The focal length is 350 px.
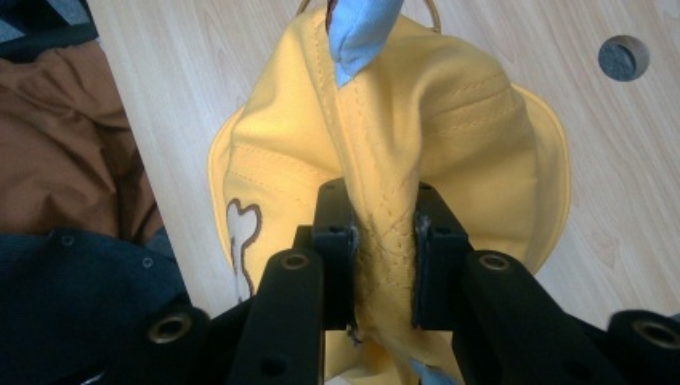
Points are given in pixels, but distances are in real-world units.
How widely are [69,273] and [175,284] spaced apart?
113 millimetres

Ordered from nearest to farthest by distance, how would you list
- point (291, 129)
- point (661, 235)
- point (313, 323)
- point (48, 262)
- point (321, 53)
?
point (313, 323) → point (321, 53) → point (291, 129) → point (661, 235) → point (48, 262)

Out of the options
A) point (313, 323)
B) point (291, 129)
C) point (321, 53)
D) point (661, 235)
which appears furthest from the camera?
point (661, 235)

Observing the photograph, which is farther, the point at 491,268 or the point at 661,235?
the point at 661,235

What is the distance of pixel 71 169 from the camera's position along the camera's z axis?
384 millimetres

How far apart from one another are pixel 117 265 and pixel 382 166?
44.6 centimetres

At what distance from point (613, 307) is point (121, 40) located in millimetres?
601

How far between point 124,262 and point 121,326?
0.282ft

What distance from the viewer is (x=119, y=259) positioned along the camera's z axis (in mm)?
420

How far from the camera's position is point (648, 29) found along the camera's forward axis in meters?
0.362

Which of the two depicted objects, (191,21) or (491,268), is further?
(191,21)

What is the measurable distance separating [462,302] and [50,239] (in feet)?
1.501

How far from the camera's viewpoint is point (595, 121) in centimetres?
35.7

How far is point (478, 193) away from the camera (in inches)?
5.32

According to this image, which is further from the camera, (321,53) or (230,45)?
(230,45)

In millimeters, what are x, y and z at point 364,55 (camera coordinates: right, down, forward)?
(6, -32, 82)

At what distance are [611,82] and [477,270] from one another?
408 millimetres

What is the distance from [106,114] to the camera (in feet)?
1.430

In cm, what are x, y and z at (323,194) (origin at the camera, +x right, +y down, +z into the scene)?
(-0.4, 0.0, 10.0)

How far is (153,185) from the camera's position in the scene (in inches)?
15.08

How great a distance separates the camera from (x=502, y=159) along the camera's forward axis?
135mm

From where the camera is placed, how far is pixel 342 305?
83 mm

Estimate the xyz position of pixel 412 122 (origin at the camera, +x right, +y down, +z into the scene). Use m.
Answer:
(0.019, -0.018, 0.090)
